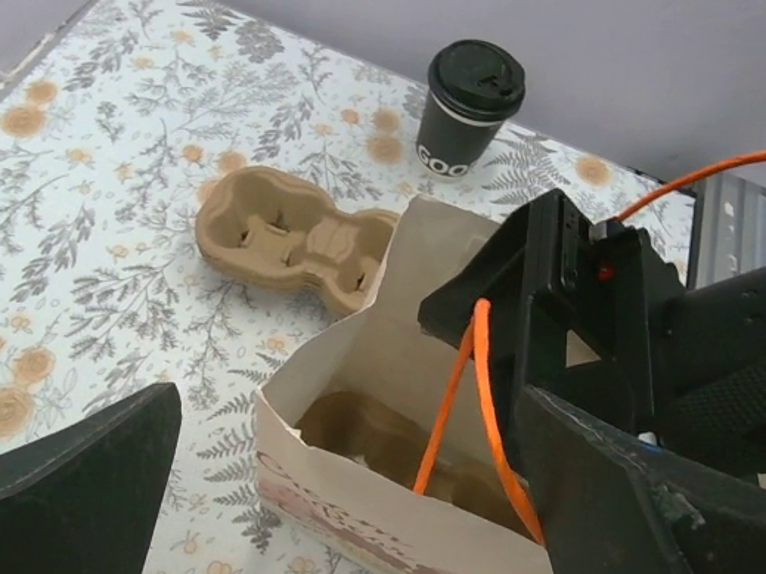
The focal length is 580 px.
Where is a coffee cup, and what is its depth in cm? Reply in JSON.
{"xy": [474, 77], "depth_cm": 50.9}
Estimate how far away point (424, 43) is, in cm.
65.7
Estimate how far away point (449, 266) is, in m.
0.275
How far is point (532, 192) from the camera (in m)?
0.618
